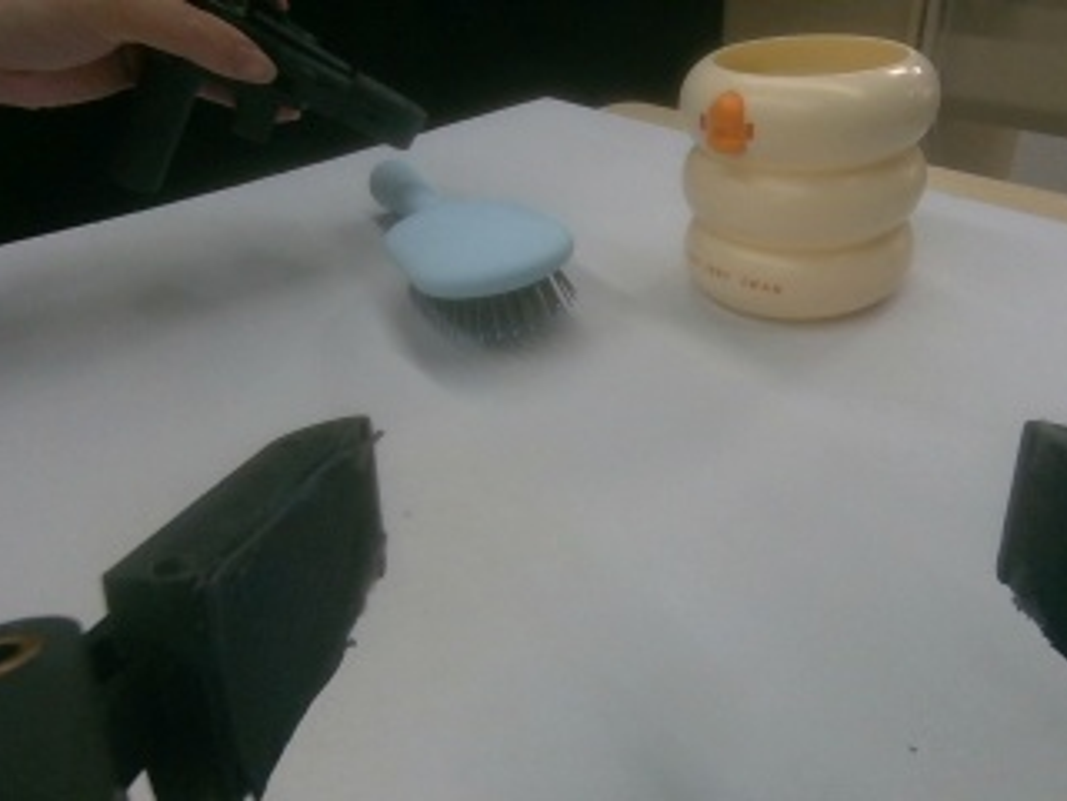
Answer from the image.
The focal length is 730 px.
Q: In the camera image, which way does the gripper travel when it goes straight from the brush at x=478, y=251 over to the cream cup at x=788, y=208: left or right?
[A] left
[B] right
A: B
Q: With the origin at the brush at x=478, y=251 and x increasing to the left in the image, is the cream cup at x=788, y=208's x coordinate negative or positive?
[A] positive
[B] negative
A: B
